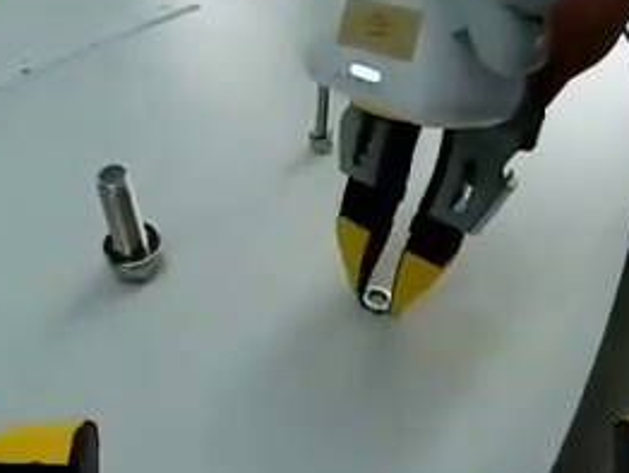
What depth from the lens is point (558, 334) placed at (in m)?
0.256

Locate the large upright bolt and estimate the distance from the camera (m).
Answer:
(126, 224), 0.255 m

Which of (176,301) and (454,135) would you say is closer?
(454,135)

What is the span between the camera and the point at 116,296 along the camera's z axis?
0.268 meters

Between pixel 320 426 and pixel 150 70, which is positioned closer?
pixel 320 426

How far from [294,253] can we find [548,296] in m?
0.153

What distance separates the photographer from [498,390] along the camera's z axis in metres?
0.232

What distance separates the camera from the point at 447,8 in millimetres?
126

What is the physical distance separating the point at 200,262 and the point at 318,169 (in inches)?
4.57

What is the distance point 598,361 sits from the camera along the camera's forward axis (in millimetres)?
256

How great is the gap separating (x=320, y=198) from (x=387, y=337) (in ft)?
0.381

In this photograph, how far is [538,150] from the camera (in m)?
0.394

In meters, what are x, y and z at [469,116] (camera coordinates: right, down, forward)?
(0.047, -0.036, 0.145)

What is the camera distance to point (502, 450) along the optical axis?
209 millimetres

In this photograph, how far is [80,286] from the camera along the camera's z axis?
0.271 meters

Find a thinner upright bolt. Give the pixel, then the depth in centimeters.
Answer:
(320, 118), 35.7 centimeters

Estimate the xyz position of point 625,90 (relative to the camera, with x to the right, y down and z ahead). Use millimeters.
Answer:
(372, -172, 509)

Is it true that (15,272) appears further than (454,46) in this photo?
Yes

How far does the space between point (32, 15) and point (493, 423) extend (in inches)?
30.24

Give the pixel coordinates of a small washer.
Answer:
[380,301]
